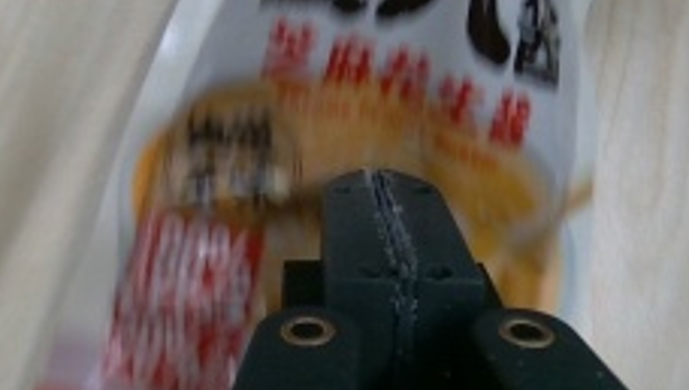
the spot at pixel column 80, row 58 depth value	144 mm
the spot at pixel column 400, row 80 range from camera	102 mm
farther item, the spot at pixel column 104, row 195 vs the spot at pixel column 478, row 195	the spot at pixel column 104, row 195
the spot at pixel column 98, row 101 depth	141 mm
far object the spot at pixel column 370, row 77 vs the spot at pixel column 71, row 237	the spot at pixel column 71, row 237
